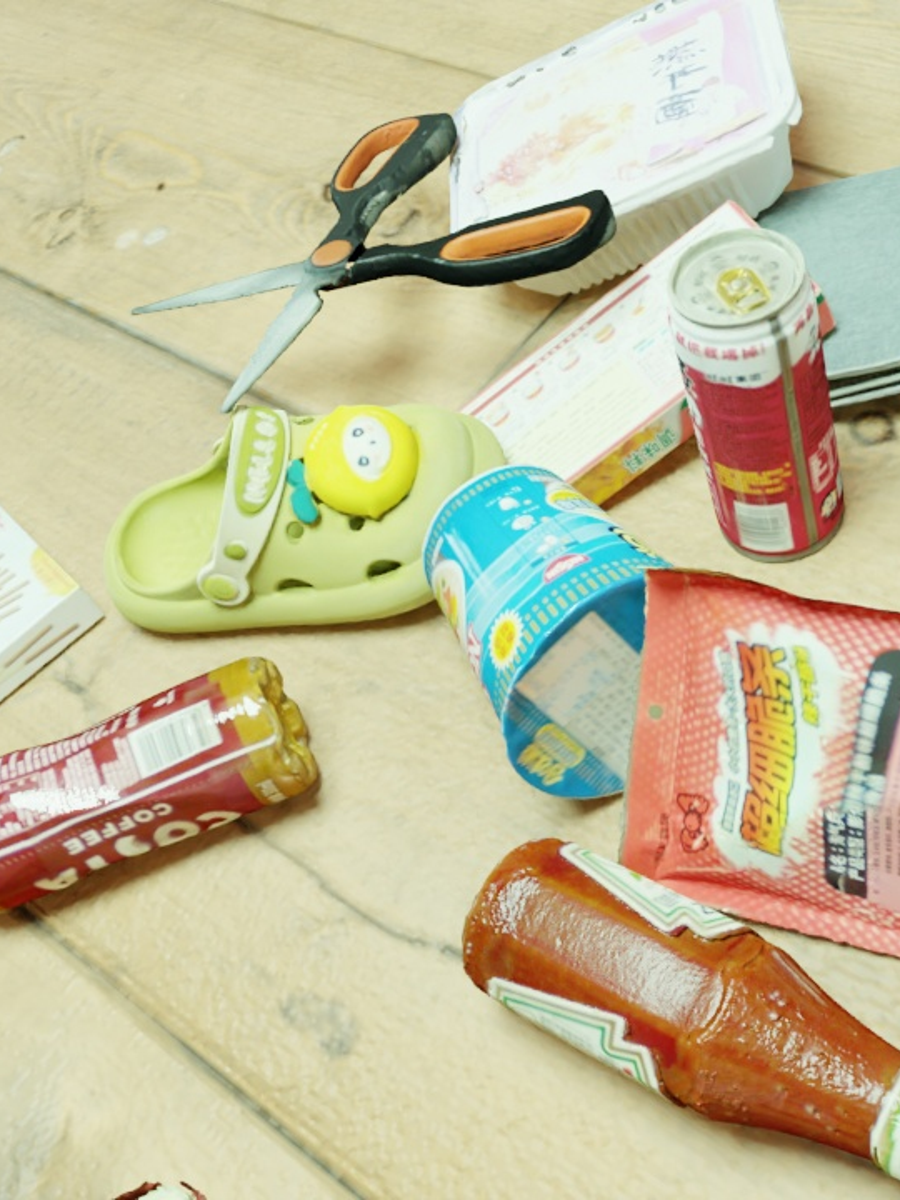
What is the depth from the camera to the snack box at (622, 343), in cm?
66.2
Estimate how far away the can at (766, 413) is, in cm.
58.4
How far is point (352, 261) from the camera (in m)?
0.67
